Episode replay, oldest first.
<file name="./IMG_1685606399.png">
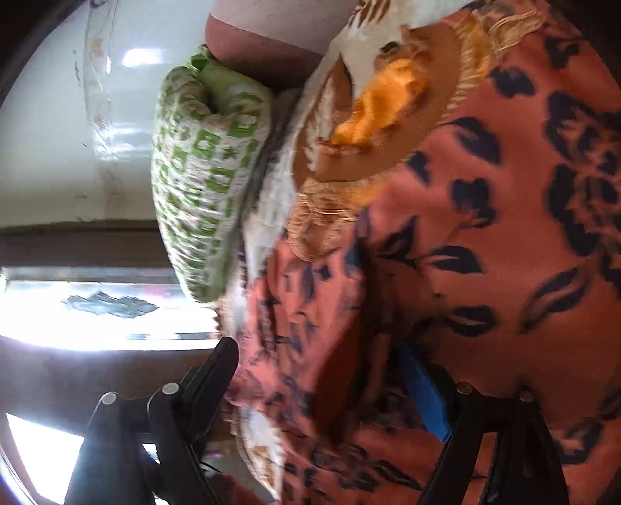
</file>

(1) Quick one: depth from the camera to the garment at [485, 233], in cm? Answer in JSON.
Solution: {"answer_cm": 7.5}
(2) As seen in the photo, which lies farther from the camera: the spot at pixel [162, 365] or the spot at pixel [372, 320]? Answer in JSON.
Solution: {"answer": "spot at pixel [162, 365]"}
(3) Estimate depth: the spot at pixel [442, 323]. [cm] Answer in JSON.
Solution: {"answer_cm": 9.5}
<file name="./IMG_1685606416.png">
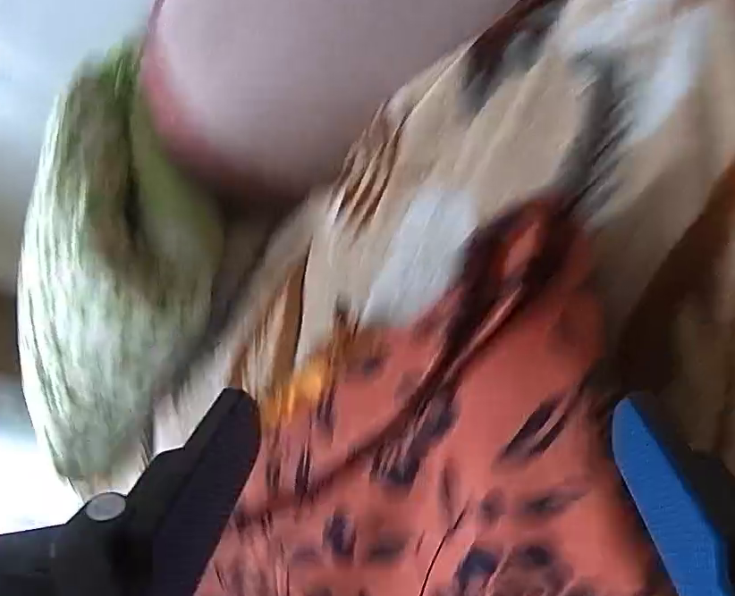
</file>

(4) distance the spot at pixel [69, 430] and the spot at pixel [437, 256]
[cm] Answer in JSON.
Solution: {"answer_cm": 56.1}
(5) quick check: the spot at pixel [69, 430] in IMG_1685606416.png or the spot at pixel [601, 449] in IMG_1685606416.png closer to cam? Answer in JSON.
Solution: {"answer": "spot at pixel [601, 449] in IMG_1685606416.png"}
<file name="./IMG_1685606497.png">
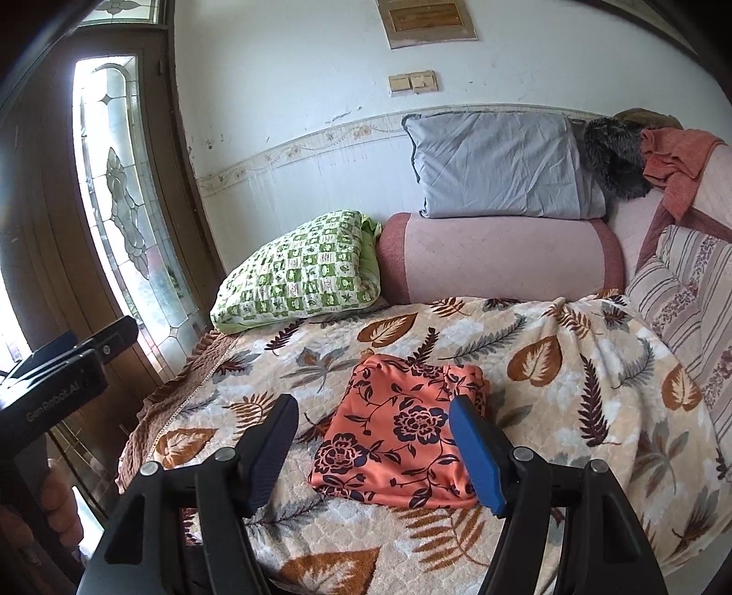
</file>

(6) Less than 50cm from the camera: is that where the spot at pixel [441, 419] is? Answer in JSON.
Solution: {"answer": true}
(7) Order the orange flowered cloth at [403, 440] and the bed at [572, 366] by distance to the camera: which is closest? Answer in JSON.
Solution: {"answer": "orange flowered cloth"}
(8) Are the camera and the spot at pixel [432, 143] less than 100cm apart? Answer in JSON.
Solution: {"answer": true}
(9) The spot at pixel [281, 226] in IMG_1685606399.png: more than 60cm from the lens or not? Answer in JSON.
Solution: {"answer": false}
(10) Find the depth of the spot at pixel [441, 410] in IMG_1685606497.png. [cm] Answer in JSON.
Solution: {"answer_cm": 37.3}
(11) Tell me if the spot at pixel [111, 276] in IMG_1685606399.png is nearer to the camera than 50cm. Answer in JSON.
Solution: {"answer": false}
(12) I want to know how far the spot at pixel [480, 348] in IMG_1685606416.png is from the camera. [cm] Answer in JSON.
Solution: {"answer_cm": 21.6}
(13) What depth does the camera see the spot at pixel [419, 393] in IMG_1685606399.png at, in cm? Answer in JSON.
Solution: {"answer_cm": 8.2}
